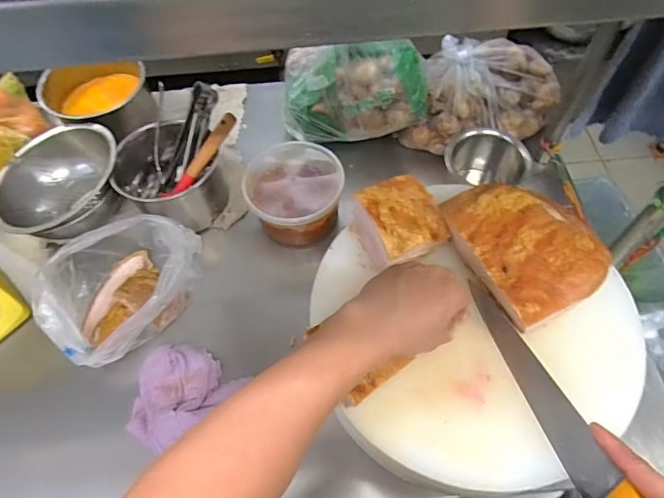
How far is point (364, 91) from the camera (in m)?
0.67
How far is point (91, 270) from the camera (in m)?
0.54
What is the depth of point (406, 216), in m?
0.51
